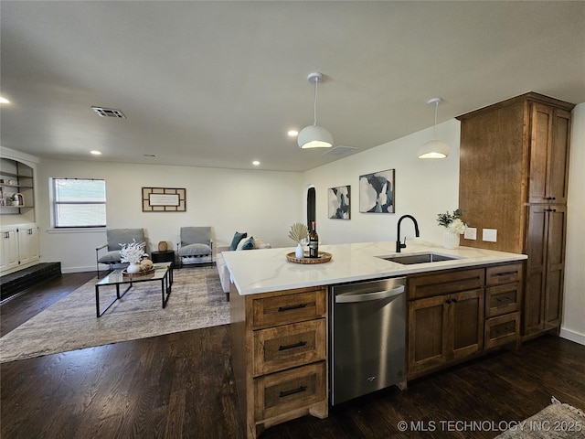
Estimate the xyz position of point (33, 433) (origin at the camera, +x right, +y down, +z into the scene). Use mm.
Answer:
(-1581, 1302, 1492)

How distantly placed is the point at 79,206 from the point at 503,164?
296 inches

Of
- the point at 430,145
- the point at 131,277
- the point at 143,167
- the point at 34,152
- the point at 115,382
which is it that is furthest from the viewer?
the point at 143,167

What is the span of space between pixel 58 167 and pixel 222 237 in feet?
12.2

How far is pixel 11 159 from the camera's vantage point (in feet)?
14.8

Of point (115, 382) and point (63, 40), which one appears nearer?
point (63, 40)

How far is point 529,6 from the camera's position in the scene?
129 cm

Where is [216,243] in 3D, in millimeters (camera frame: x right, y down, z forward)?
(-2006, 637, 6430)

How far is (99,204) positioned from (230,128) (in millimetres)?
4393

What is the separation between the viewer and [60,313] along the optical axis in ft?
10.5

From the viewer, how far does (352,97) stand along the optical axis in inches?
91.6

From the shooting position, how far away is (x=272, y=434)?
149 centimetres

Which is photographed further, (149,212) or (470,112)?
(149,212)

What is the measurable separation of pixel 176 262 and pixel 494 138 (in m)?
6.17

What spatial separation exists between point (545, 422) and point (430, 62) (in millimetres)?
2476

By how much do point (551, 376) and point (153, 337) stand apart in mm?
3642

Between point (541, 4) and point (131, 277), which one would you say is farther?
point (131, 277)

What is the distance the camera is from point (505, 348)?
2.37 m

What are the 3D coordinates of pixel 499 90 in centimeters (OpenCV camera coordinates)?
(185, -115, 218)

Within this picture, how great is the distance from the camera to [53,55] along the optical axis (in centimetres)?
167

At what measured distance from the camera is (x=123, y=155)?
4895 millimetres

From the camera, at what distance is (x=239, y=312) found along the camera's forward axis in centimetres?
156

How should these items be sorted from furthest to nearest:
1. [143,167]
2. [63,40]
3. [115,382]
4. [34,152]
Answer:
[143,167] > [34,152] > [115,382] > [63,40]
